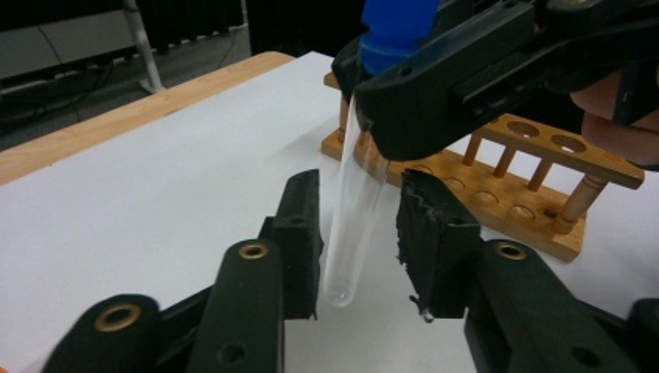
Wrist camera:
the surface at x=50, y=336 depth estimate:
20.5 cm
the wooden tube rack near x=544, y=156 depth estimate:
23.1 cm
the surface at x=100, y=38 depth estimate:
145.5 cm
the surface at x=644, y=198 depth estimate:
32.5 cm
